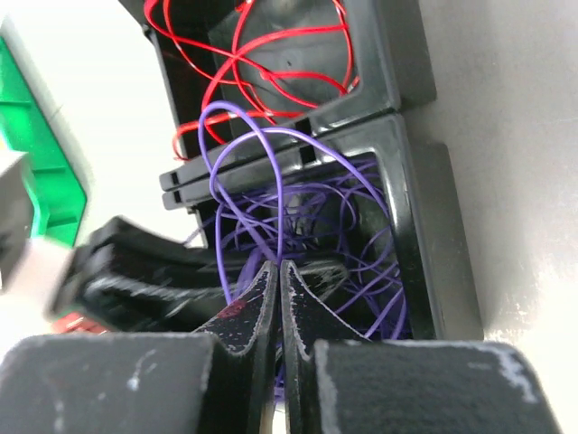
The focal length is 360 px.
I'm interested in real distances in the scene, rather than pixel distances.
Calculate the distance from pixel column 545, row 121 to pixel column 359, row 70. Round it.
0.09 m
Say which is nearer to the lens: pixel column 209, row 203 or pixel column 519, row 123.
pixel column 519, row 123
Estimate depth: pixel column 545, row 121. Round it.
0.15 m
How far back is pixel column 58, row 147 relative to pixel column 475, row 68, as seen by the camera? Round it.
0.32 m
